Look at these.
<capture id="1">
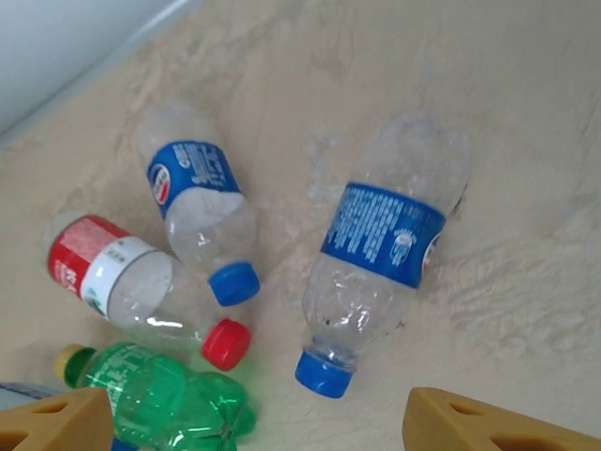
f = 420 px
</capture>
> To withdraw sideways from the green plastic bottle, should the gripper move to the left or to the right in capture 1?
right
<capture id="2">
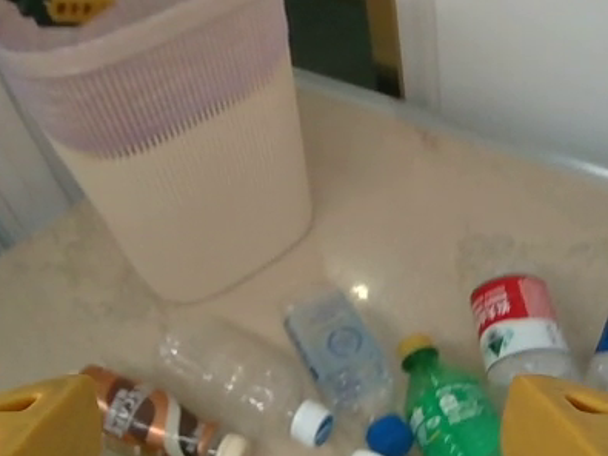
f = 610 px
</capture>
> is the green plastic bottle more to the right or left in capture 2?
right
